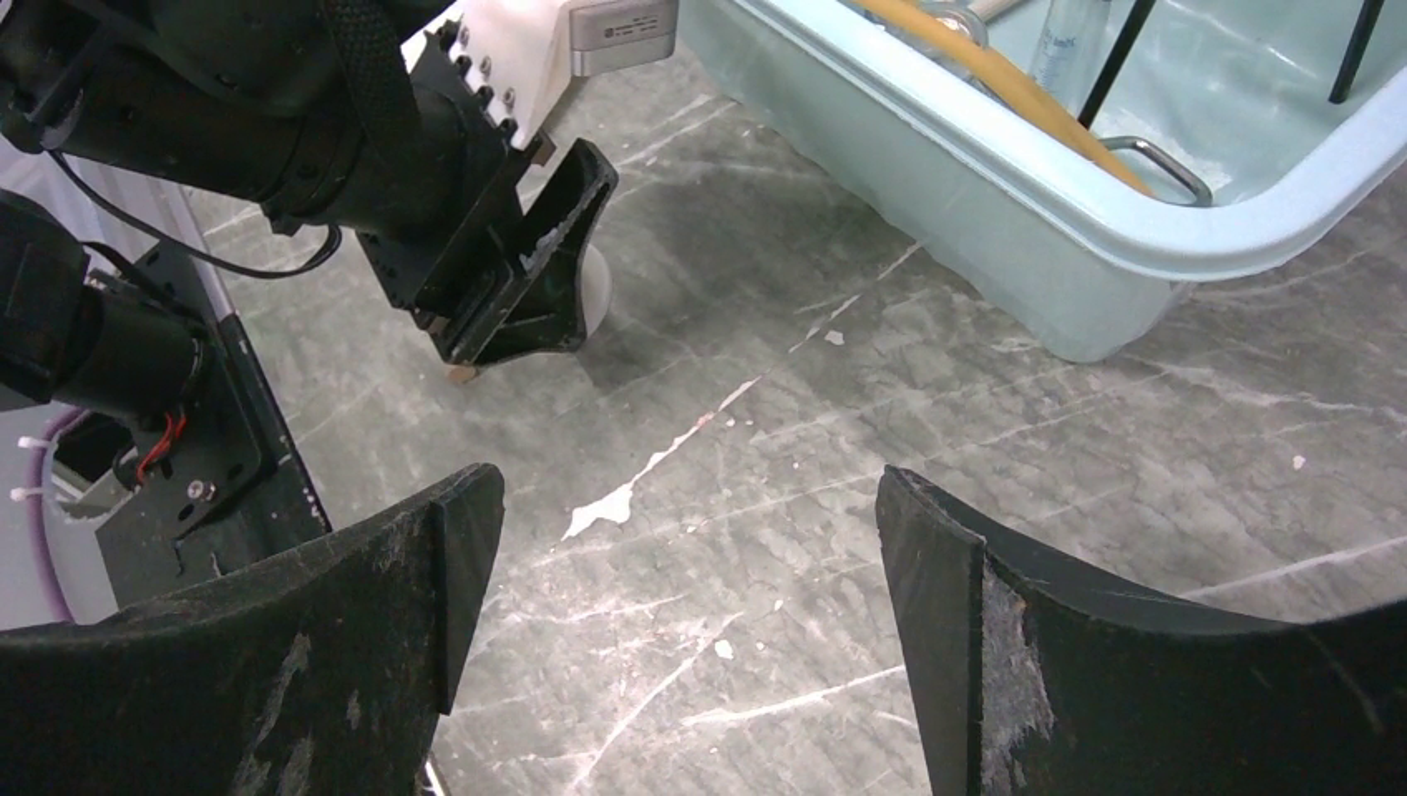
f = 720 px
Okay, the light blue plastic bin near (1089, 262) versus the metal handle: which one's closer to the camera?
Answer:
The light blue plastic bin.
